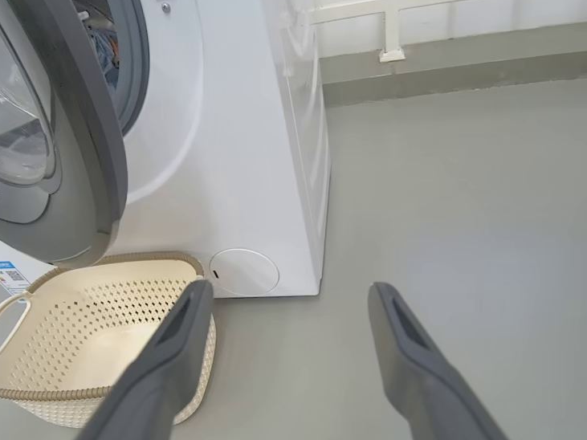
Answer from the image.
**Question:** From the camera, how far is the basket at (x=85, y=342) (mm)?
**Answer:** Approx. 607 mm

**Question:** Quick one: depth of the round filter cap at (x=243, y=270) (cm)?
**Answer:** Approx. 57.0 cm

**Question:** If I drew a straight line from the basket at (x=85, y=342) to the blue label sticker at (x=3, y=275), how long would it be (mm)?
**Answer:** Approx. 195 mm

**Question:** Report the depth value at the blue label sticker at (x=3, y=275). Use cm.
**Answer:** Approx. 64.1 cm

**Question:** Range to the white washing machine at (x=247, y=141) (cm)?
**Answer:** Approx. 43.2 cm

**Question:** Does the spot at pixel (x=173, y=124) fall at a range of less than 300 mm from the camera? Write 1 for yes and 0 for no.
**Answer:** 0

